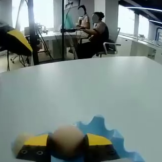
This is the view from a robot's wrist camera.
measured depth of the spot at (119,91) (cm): 28
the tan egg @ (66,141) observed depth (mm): 93
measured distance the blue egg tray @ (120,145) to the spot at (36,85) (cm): 26
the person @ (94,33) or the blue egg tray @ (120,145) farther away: person
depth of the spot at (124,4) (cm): 406
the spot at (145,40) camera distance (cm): 427
